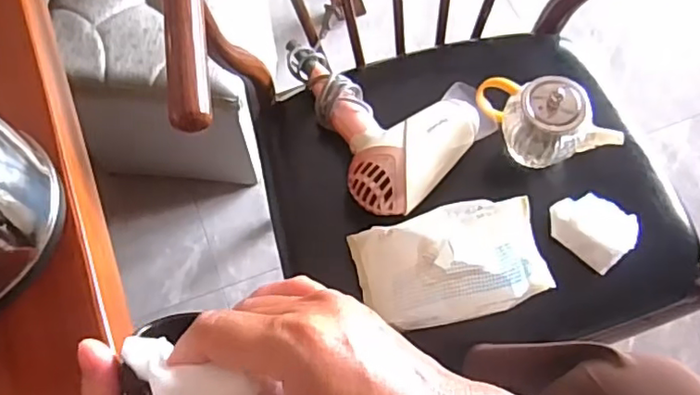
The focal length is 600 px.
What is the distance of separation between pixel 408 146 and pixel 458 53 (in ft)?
0.798

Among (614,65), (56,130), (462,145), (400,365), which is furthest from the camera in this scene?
(614,65)

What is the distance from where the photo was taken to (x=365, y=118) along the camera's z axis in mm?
658

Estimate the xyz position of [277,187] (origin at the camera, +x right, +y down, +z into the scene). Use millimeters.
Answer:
(-83, -11, 683)

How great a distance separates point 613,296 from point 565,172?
0.158 meters

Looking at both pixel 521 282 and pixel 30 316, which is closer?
pixel 30 316

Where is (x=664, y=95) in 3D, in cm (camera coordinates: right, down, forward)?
(67.4, -21.9, 127.8)

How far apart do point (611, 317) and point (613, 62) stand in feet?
2.788

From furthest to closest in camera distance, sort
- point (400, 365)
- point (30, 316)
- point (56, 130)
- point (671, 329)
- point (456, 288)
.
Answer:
point (671, 329) → point (456, 288) → point (56, 130) → point (30, 316) → point (400, 365)

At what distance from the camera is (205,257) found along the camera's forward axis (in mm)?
1100

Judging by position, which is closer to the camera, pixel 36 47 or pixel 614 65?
pixel 36 47

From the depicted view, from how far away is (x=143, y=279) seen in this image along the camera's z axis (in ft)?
3.529

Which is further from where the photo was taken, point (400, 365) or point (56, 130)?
point (56, 130)

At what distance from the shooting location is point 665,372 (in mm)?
348

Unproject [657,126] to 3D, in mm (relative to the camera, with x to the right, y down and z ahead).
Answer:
(648, -149, 1255)

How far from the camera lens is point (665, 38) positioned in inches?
51.26

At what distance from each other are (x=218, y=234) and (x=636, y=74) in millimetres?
946

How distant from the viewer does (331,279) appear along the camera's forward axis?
64.0cm

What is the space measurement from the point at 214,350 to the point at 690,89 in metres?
1.328

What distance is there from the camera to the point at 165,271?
1.085 m

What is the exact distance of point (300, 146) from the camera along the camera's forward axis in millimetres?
711

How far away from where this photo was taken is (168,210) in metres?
1.146

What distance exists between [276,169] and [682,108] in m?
0.990
